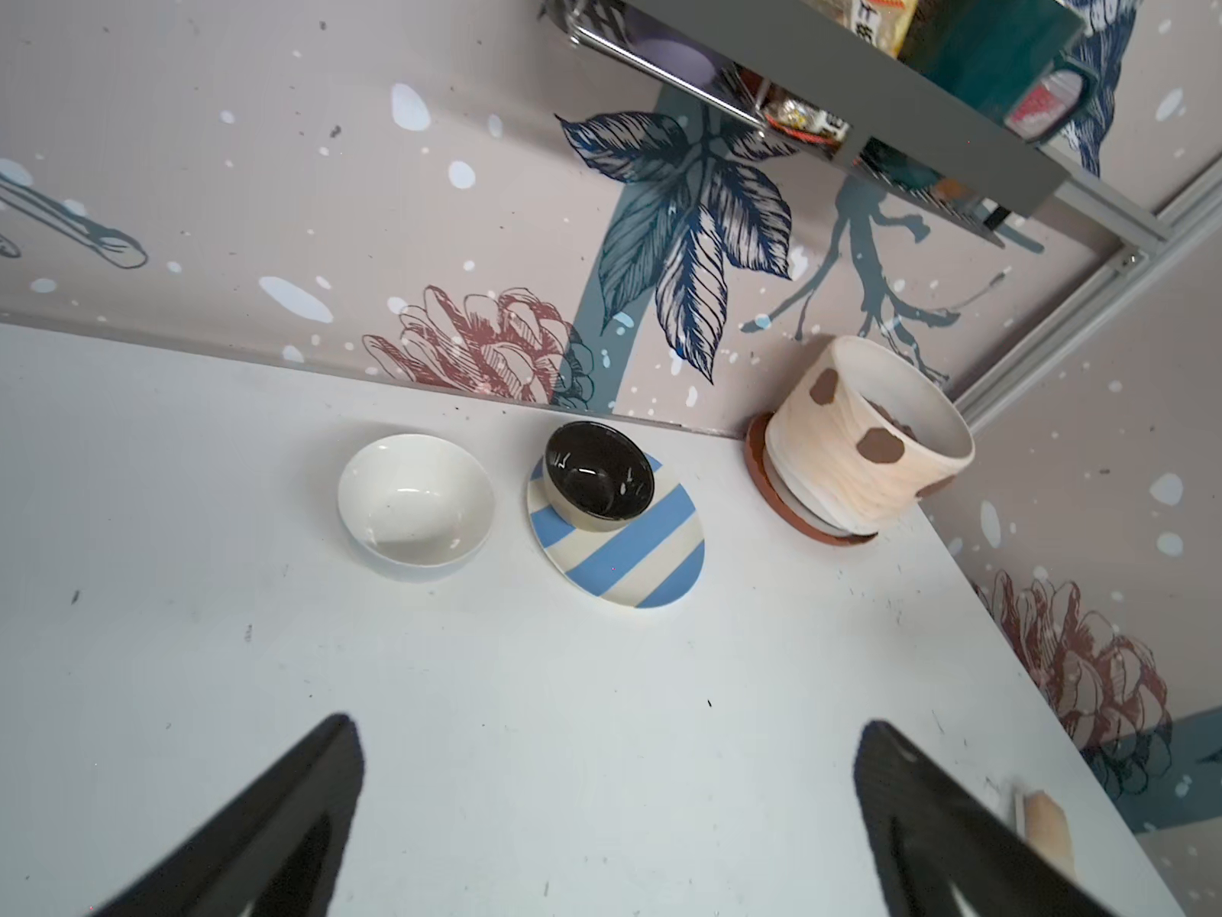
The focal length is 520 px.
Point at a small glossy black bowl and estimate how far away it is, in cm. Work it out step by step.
Location: (599, 469)
Edge pixels: (544, 476), (653, 476)
Span in pixels = 653 - 544 = 109 px
Physical span ≈ 10.9 cm
Depth = focal length × physical span / span in pixels = 520 × 10.9 / 109 = 52.0 cm
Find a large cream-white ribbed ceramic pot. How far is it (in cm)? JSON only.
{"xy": [848, 460], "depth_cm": 59.5}
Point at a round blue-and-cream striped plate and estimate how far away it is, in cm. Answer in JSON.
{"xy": [639, 565], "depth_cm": 52.1}
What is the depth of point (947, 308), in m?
0.734
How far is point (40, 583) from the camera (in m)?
0.325
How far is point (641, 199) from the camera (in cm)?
52.7
